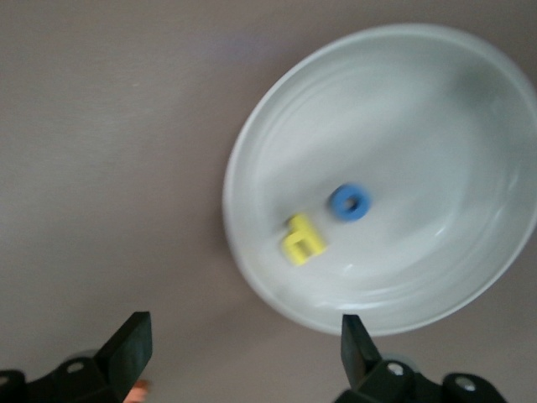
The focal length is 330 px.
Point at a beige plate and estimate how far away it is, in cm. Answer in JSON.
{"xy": [419, 101], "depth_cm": 19.7}
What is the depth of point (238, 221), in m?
0.207
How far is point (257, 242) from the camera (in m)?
0.218
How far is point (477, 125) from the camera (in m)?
0.198
